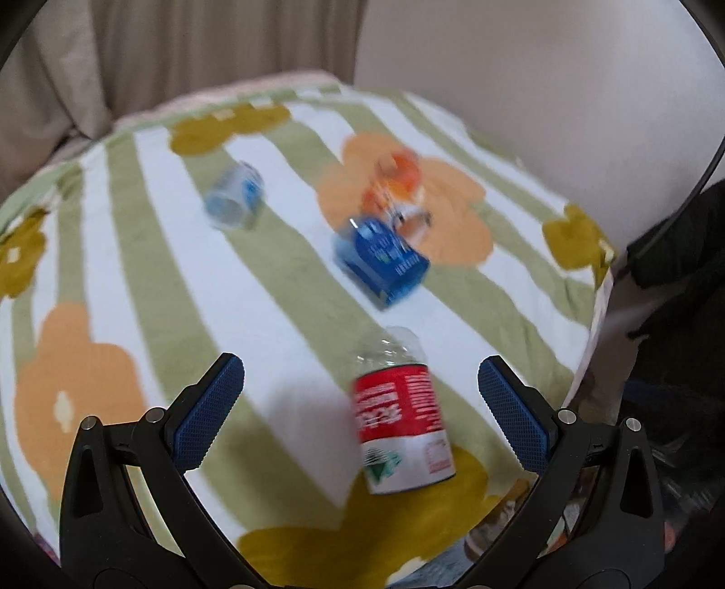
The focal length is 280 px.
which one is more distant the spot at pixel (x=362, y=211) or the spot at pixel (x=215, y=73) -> The spot at pixel (x=215, y=73)
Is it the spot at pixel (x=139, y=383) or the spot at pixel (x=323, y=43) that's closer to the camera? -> The spot at pixel (x=139, y=383)
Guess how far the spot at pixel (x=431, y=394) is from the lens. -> 0.182 metres
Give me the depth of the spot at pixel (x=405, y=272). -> 0.251 metres
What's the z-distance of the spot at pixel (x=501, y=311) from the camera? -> 0.292 metres
